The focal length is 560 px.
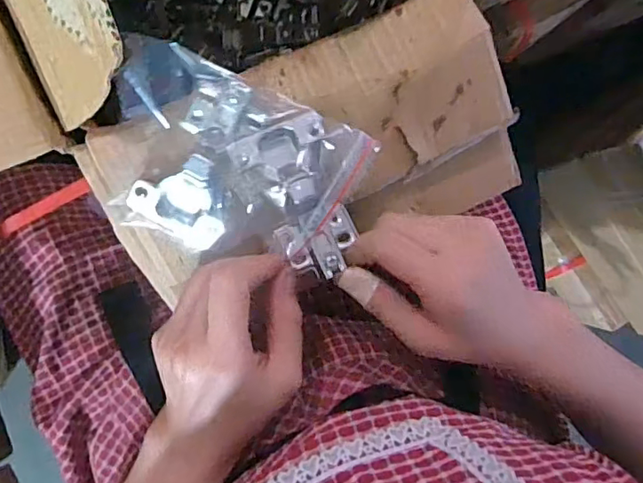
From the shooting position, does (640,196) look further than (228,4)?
Yes

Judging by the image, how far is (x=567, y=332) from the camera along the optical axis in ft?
1.160

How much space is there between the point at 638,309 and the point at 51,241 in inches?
29.52

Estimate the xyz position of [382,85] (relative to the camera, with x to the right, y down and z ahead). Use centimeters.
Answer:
(3.9, -10.0, 36.2)

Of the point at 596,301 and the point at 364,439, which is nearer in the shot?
the point at 364,439

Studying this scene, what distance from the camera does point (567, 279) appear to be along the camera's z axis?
84.4cm

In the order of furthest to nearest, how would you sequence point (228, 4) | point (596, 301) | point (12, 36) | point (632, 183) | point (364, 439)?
point (596, 301), point (632, 183), point (228, 4), point (12, 36), point (364, 439)

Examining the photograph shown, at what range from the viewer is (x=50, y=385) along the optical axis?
0.460 m

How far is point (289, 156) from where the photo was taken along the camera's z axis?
35.3 centimetres

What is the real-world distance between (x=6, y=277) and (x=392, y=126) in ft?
1.152

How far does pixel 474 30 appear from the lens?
36.3 centimetres

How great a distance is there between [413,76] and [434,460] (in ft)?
0.757

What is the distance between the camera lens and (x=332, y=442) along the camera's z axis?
1.028ft

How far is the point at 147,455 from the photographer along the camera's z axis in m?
0.347

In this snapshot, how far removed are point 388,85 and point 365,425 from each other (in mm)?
210

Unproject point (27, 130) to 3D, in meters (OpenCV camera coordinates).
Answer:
(-0.180, -0.068, 0.344)

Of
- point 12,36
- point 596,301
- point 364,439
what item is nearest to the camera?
point 364,439

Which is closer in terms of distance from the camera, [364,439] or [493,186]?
[364,439]

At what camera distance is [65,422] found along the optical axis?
445mm

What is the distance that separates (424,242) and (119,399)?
281mm

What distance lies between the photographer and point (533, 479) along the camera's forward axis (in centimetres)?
27.2

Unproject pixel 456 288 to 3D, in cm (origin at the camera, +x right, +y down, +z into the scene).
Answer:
(7.6, 2.6, 31.9)

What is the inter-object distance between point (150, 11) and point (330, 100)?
25.9 cm
